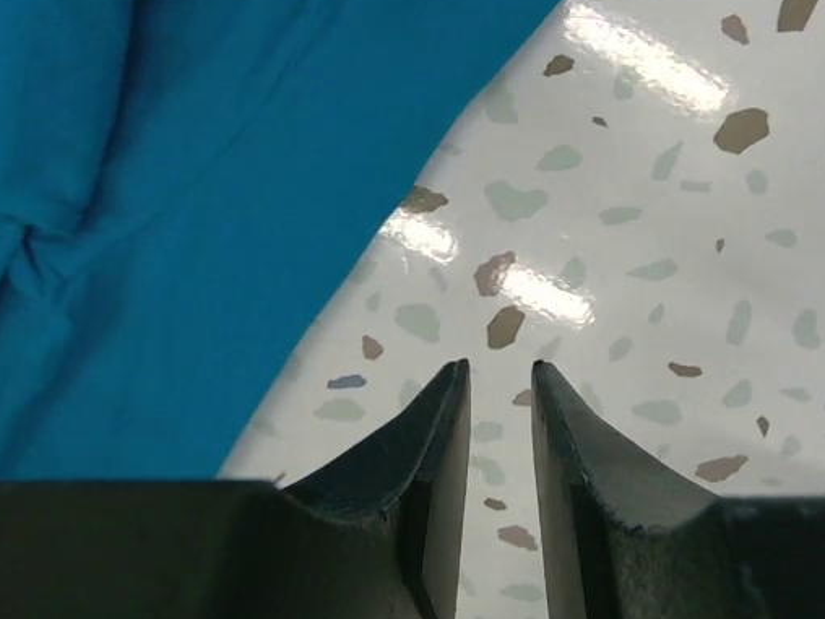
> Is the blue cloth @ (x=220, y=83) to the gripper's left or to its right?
left
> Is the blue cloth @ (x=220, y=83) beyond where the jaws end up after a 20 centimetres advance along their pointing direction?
nope
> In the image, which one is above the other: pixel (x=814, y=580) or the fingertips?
the fingertips
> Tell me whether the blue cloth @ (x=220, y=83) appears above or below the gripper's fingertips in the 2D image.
above
